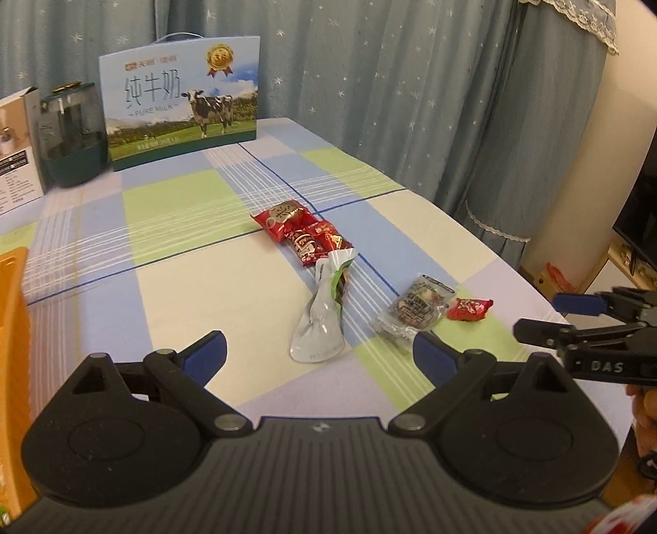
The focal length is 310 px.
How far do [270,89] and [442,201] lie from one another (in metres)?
1.002

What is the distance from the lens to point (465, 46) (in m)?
0.786

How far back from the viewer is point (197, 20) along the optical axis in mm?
463

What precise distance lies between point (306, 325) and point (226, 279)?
88 millimetres

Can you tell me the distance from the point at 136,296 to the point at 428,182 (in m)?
1.139

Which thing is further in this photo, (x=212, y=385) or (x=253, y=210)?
(x=253, y=210)

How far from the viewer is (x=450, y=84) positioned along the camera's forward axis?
89.6 centimetres

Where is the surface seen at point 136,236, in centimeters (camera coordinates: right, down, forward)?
(-20.9, -2.6, 30.2)

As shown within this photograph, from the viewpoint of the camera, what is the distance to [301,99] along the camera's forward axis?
2.466 ft

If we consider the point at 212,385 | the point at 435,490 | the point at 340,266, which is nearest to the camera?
the point at 435,490

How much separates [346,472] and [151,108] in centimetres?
52.5

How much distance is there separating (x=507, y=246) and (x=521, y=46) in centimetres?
86.0

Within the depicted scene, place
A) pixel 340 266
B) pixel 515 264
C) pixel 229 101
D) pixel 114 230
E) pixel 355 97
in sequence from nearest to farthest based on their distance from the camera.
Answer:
pixel 340 266 < pixel 114 230 < pixel 229 101 < pixel 355 97 < pixel 515 264

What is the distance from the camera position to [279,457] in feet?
0.162

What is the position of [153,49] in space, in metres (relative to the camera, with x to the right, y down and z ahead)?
(-0.257, -0.323, 0.334)

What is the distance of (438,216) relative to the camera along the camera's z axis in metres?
0.403

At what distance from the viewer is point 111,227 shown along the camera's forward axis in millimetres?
307

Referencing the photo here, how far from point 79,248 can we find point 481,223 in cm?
133.8

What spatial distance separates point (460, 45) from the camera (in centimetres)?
79.2

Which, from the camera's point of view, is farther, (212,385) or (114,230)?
(114,230)

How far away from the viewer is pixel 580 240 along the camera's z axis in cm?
107.3

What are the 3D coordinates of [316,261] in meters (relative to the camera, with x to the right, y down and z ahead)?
(-0.004, 0.001, 0.298)

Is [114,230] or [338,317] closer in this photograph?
[338,317]
